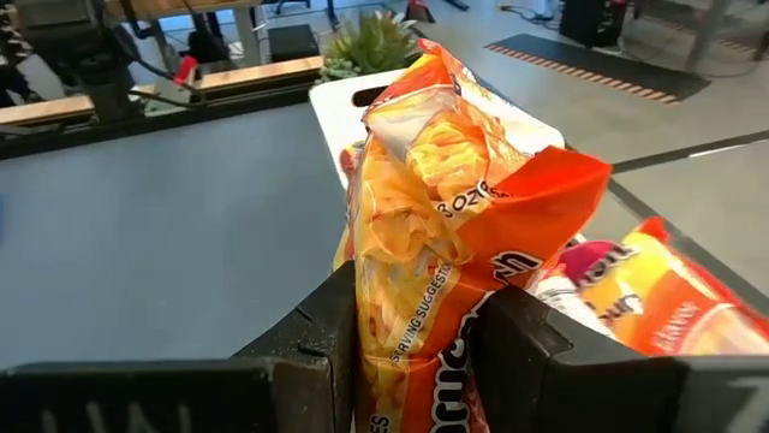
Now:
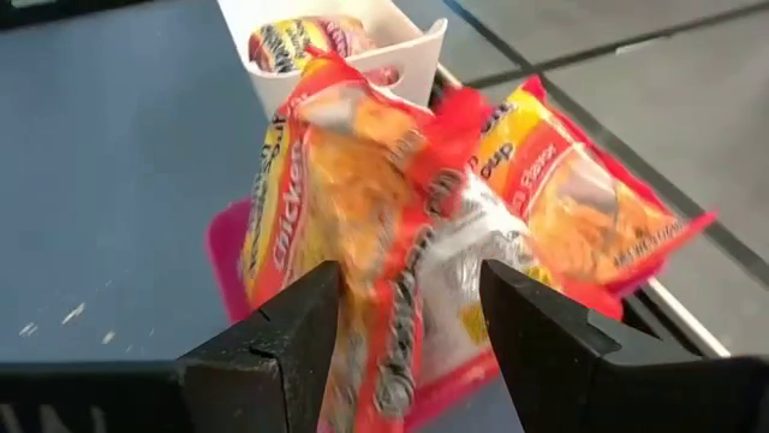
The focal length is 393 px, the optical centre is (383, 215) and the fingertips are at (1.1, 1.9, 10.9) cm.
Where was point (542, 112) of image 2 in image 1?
[669, 260]
